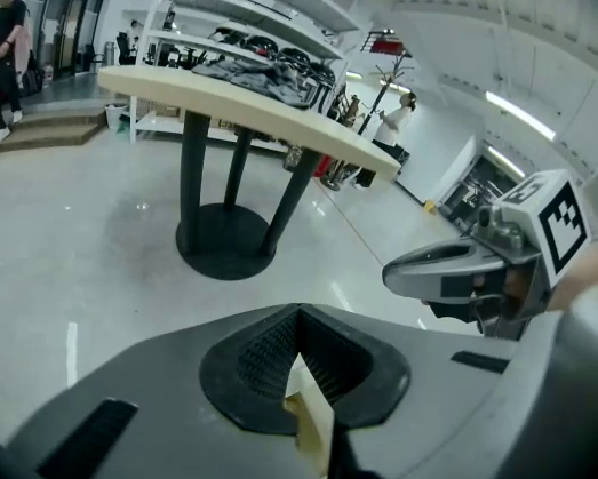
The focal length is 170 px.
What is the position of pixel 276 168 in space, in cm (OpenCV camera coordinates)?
(-25.5, -79.1, 181.4)

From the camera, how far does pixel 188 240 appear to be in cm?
69.1

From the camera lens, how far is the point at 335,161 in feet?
6.93

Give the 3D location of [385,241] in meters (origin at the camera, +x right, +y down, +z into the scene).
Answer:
(0.928, 0.035, 1.743)

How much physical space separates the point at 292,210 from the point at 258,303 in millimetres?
457

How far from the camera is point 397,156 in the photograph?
3.97 m

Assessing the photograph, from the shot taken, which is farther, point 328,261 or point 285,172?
point 285,172

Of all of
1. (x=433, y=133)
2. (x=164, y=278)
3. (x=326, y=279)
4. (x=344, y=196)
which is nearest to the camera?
(x=164, y=278)

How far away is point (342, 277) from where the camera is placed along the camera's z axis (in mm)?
1128

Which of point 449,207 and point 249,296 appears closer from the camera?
point 249,296

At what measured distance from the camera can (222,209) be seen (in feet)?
3.44

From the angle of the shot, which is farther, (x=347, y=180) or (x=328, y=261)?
(x=347, y=180)

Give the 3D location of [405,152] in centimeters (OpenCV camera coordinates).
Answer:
(296.9, -235.3, 399.3)

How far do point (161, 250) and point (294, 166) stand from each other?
1.63m

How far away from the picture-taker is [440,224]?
3836mm

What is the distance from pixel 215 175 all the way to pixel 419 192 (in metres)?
5.02

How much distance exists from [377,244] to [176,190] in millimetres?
1778

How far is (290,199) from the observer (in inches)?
28.16

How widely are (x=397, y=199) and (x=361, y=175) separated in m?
1.47

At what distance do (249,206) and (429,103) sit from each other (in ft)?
18.31

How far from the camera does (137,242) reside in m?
0.67

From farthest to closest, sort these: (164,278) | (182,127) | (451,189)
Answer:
(451,189) > (182,127) > (164,278)

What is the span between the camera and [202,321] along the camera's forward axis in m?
0.62
